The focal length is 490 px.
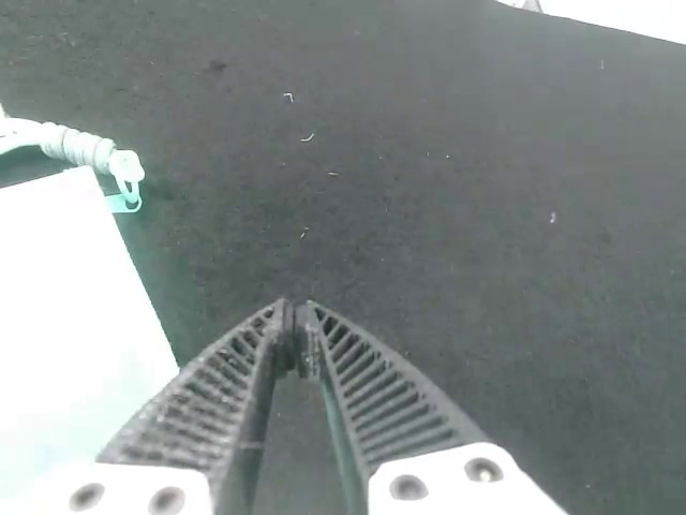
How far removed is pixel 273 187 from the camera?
24.2cm

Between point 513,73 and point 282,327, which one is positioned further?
point 513,73

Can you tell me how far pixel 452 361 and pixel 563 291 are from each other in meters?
0.070

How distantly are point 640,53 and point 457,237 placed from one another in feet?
0.775

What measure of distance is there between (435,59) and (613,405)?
223mm

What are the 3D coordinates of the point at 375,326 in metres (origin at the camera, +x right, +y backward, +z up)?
(0.016, -0.208, -0.032)

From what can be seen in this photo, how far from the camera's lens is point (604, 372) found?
211 mm

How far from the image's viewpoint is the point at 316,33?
0.309 metres

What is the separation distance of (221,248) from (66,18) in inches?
7.22

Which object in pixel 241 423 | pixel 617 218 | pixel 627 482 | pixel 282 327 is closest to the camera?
pixel 241 423

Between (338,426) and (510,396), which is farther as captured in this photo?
(510,396)

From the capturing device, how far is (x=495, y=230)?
24.7cm

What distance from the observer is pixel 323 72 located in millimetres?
291

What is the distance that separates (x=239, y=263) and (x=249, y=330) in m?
0.103

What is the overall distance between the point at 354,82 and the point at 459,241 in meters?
0.120

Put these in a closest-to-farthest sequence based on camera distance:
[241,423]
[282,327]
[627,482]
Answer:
[241,423] → [282,327] → [627,482]

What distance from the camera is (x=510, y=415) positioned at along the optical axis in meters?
0.195

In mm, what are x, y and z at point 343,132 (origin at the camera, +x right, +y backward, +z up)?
(3, -269, 65)

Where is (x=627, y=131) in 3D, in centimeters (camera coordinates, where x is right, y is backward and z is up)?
(17.9, -30.2, 7.4)

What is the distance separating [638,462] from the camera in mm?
191

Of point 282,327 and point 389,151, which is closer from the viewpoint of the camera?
point 282,327

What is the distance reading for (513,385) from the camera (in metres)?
0.202

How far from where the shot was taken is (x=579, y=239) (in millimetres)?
250
